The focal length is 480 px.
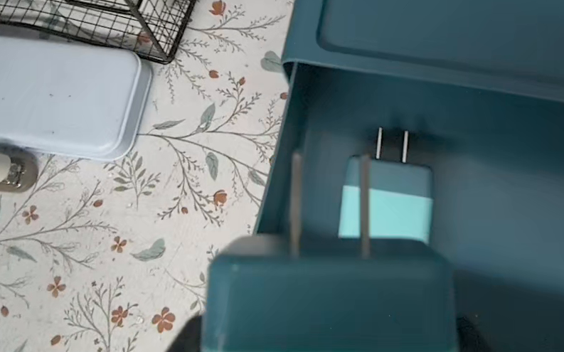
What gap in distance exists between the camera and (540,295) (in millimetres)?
235

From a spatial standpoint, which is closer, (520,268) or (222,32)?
(520,268)

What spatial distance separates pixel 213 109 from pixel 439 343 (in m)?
0.375

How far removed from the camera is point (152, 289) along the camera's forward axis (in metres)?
0.417

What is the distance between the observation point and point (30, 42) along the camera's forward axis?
440mm

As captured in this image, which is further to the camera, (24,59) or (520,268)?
(24,59)

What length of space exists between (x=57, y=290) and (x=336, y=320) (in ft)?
1.312

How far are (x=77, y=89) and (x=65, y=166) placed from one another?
0.212ft

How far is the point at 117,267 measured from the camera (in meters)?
0.425

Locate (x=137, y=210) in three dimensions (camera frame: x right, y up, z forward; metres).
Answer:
(-0.117, -0.022, 0.430)

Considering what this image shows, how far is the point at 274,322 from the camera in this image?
0.265ft

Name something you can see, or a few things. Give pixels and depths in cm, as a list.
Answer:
- pastel blue cube-shaped plug [327, 338]: 8.0 cm

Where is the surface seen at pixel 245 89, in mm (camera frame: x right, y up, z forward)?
(-32, 75, 434)

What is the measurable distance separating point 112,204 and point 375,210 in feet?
0.926

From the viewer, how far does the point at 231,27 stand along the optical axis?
447mm

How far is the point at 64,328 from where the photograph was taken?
42.4 centimetres

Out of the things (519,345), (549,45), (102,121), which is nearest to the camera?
(549,45)

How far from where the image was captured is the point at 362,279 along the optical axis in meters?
0.080
